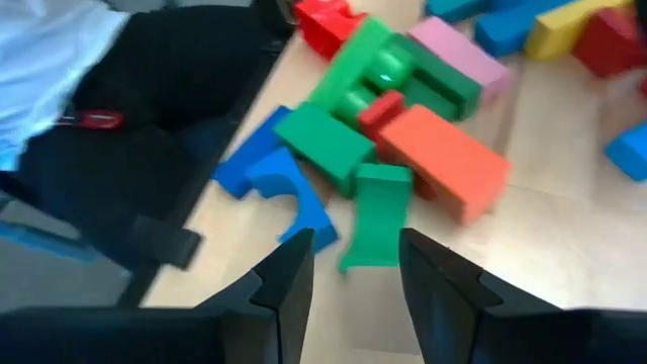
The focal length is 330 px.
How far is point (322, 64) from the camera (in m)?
0.268
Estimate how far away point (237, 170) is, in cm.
22.3
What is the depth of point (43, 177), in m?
0.498
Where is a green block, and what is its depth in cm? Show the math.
Location: (372, 217)
Opposite edges: (368, 266), (386, 165)
Apparent size = sqrt((386 - 368)^2 + (266 - 165)^2) = 103 px
True size ≈ 5.6 cm
Distance = focal length * true size / apparent size = 330 * 5.6 / 103 = 17.9 cm
